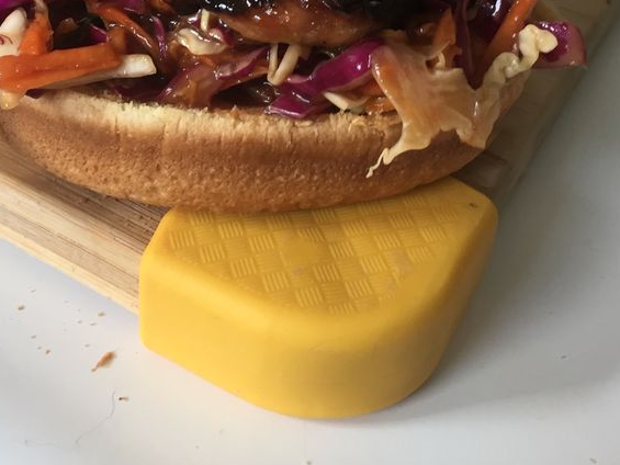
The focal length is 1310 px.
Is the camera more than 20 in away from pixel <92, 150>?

no

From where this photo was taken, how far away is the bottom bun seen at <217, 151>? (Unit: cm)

25.4 cm

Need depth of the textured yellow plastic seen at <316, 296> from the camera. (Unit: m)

0.242 m

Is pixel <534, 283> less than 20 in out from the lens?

yes

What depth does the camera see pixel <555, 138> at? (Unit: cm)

31.4 cm

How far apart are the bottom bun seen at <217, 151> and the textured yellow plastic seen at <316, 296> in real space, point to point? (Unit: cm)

3.4 cm

